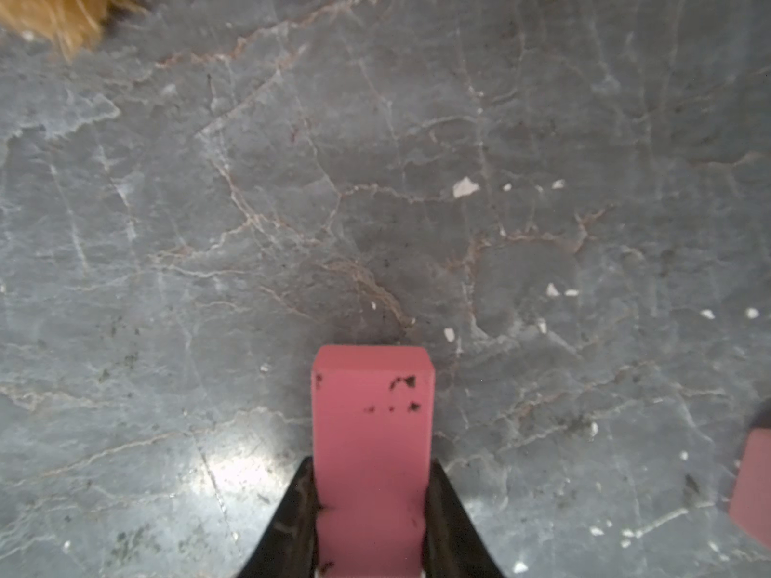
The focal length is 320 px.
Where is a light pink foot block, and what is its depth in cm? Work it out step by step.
Pixel: (373, 386)
Endpoints: (313, 461), (429, 461)
Span in the image = 429 - 313 = 116 px
Actual span ≈ 3.0 cm
Distance from the camera = focal length × actual span / span in the image = 320 × 3.0 / 116 = 8.3 cm
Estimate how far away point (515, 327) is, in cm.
9.6
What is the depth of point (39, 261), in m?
0.089
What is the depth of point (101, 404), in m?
0.095
